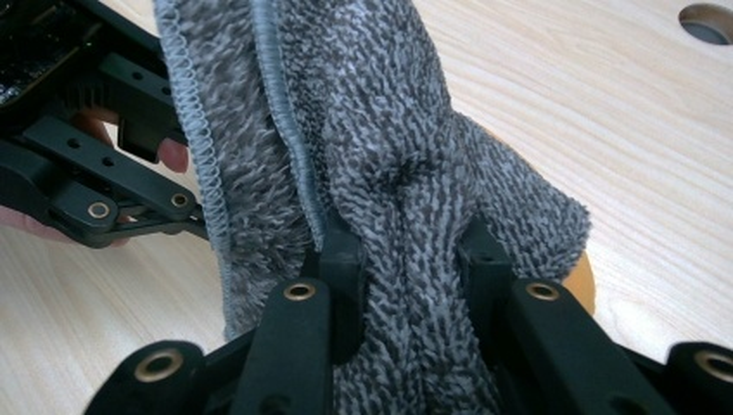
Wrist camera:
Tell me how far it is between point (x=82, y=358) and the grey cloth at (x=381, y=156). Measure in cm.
My estimate is 21.9 cm.
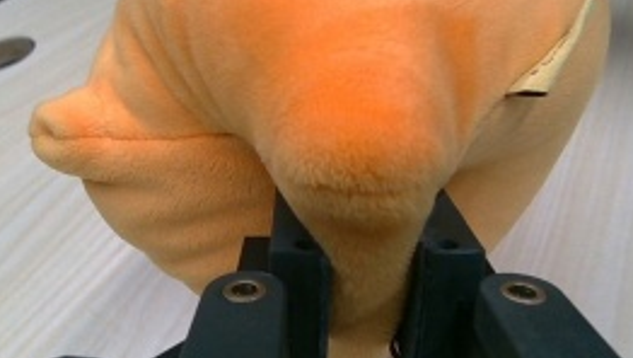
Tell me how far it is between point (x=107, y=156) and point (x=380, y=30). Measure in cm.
My estimate is 5.8 cm.
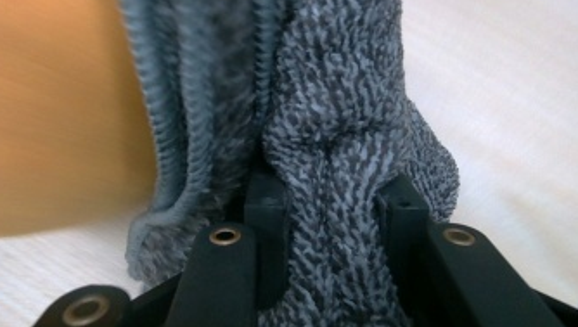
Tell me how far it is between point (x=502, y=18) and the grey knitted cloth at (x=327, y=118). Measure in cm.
My estimate is 13.9 cm.
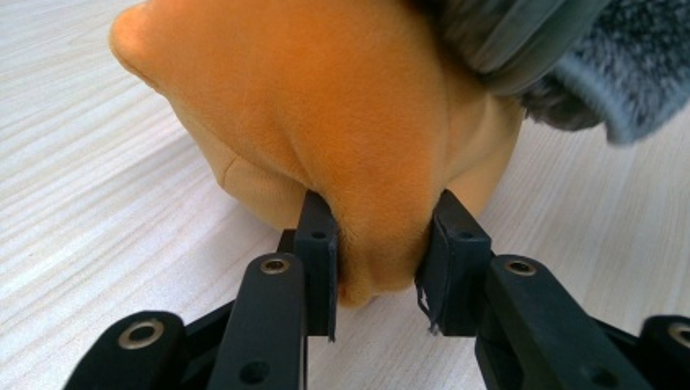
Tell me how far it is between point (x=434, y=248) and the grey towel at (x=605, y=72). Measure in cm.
My estimate is 5.6 cm.
